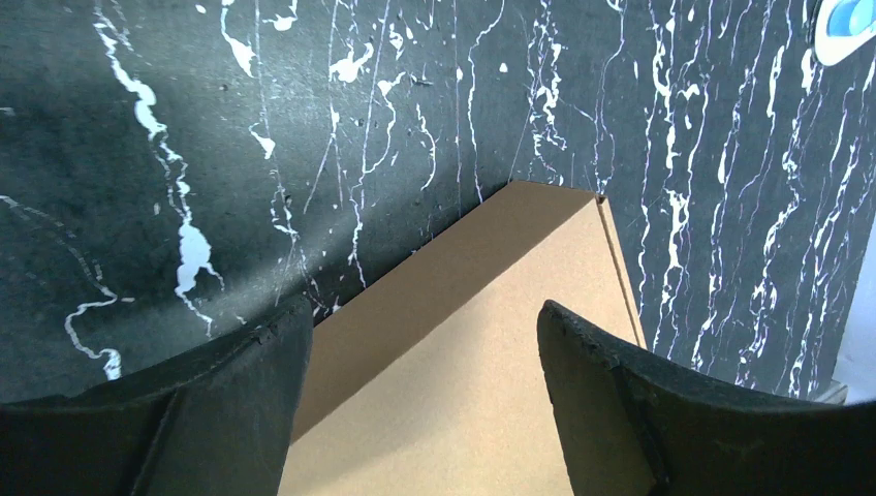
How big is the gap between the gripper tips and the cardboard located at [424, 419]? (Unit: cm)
approx. 5.4cm
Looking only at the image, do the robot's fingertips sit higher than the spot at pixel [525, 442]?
yes
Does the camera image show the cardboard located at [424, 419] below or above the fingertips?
below
